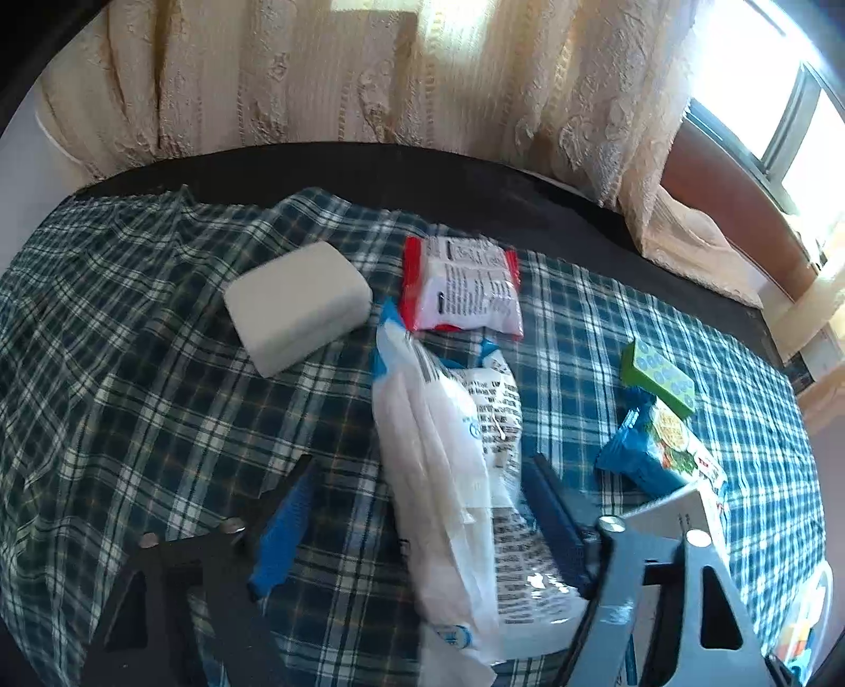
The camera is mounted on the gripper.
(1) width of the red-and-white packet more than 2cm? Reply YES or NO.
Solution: YES
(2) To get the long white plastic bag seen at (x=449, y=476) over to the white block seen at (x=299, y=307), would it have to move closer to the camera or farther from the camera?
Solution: farther
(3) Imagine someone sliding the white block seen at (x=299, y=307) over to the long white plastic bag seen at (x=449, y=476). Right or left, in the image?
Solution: right
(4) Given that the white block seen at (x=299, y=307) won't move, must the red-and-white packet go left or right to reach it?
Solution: left
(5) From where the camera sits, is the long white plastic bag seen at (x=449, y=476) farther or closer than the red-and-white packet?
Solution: closer
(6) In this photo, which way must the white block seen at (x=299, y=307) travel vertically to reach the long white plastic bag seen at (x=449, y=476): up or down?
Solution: down
